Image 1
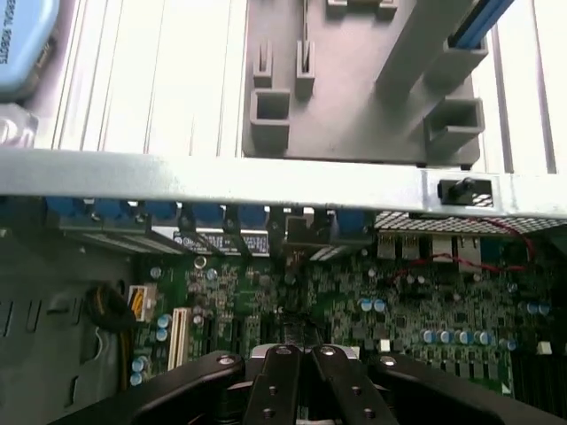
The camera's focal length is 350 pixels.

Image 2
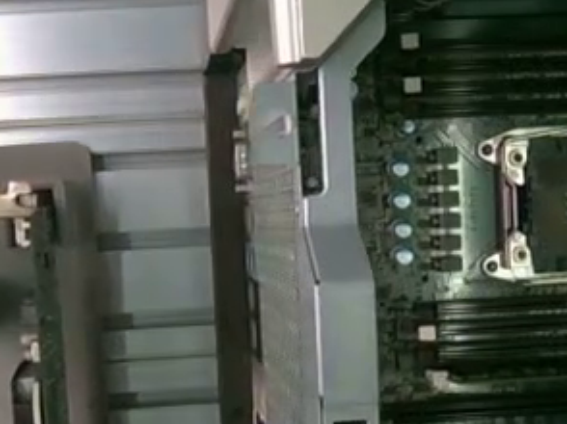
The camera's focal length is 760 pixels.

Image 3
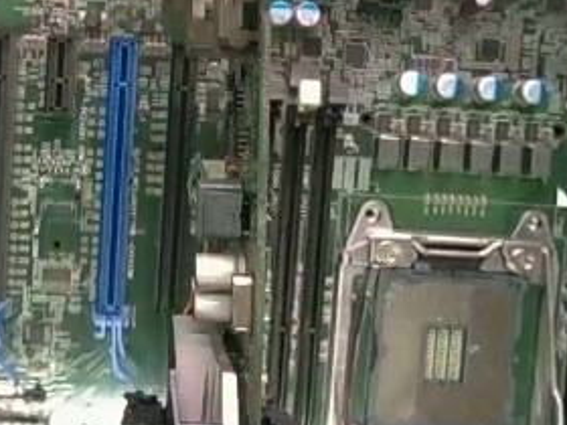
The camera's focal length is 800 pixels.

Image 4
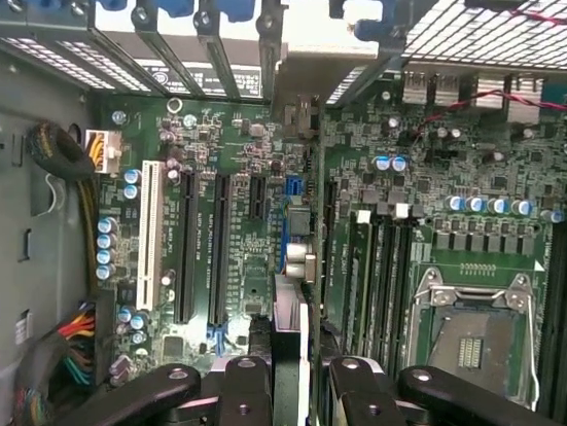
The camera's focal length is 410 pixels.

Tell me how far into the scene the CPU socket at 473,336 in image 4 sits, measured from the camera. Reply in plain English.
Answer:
The camera is separated from the CPU socket at 473,336 in image 4 by 251 millimeters.
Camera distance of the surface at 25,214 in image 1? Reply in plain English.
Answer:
The surface at 25,214 in image 1 has a depth from the camera of 146 millimeters.
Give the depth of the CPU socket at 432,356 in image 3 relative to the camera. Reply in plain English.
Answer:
The photo places the CPU socket at 432,356 in image 3 at a depth of 287 millimeters.
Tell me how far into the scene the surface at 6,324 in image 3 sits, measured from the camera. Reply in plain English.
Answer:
Relative to the camera, the surface at 6,324 in image 3 sits at a depth of 265 millimeters.
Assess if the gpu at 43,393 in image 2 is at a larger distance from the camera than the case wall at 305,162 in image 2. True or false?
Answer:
True
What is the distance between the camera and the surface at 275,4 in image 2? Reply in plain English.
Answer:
The distance from the camera to the surface at 275,4 in image 2 comes out to 225 millimeters.
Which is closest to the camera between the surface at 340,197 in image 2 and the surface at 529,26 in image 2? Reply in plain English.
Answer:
Looking at the surface at 340,197 in image 2 and the surface at 529,26 in image 2, the camera sits closer to the surface at 340,197 in image 2.
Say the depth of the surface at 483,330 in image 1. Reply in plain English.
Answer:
The depth of the surface at 483,330 in image 1 is 258 millimeters.
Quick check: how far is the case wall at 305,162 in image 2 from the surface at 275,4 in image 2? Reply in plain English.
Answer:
The case wall at 305,162 in image 2 and the surface at 275,4 in image 2 are 47 millimeters apart.
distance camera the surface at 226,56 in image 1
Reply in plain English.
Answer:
The estimated depth of the surface at 226,56 in image 1 from the camera is 327 millimeters.
